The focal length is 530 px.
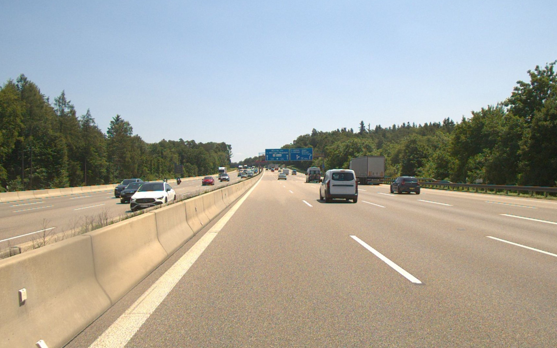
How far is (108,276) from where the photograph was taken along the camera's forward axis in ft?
20.9

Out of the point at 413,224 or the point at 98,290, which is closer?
the point at 98,290

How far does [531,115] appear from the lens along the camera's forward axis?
56110mm

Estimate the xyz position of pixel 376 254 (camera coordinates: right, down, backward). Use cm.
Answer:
(191, 150, -1027)

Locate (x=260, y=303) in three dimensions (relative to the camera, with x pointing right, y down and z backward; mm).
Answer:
(-210, 1478, -6305)

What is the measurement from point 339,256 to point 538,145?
4366cm

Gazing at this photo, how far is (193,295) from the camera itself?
668 centimetres

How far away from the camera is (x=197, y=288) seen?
7.06 metres

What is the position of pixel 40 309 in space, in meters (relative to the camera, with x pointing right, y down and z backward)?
(-2.03, 1.10, -4.49)

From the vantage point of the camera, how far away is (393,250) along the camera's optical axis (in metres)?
10.9

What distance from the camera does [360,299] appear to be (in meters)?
6.55

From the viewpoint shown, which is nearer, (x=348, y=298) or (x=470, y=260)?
(x=348, y=298)

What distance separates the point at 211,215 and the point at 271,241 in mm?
5558

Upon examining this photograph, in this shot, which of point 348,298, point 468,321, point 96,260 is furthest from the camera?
point 348,298

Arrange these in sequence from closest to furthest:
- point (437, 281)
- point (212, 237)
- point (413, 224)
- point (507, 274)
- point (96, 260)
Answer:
point (96, 260) < point (437, 281) < point (507, 274) < point (212, 237) < point (413, 224)

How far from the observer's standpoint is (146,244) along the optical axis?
27.8 ft

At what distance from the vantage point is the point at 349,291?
6977mm

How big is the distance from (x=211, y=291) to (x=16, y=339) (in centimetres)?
313

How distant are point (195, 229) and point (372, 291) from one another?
7303 millimetres

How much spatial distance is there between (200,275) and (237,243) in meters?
3.65

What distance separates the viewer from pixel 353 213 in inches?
824

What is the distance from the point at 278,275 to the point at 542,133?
4595 centimetres
